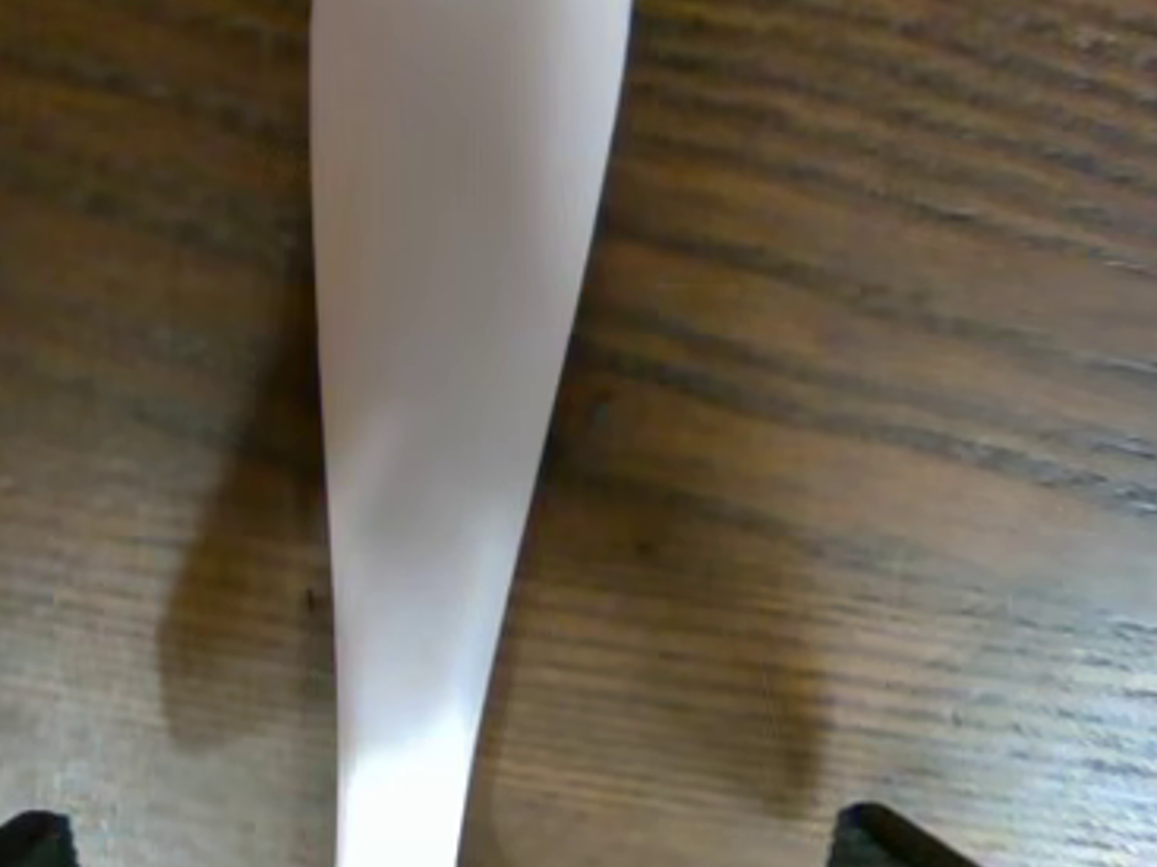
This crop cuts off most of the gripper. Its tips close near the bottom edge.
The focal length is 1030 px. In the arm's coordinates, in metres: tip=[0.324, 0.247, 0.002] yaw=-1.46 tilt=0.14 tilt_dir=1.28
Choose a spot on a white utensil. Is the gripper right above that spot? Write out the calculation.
White utensil: at (468, 20)
Spot straight below the gripper: (461, 807)
Error right in the image: about 0.000 m
Error up in the image: about 0.071 m
Image right, in the arm's axes = (cos(yaw), sin(yaw)) = (cos(-1.46), sin(-1.46)) = (0.111, -0.994)
Image up, in the arm's axes = (-sin(yaw), cos(yaw)) = (0.994, 0.111)
Move = error right * image right + error up * image up = 0.000 * (0.111, -0.994) + 0.071 * (0.994, 0.111) = (0.071, 0.008) m
New position = tip + move = (0.324, 0.247) + (0.071, 0.008) = (0.395, 0.255) m
Length of the move = sqrt(0.071^2 + 0.008^2) = 0.071 m
Lined up (within 0.02 m)? 0.071 >= 0.02, so no
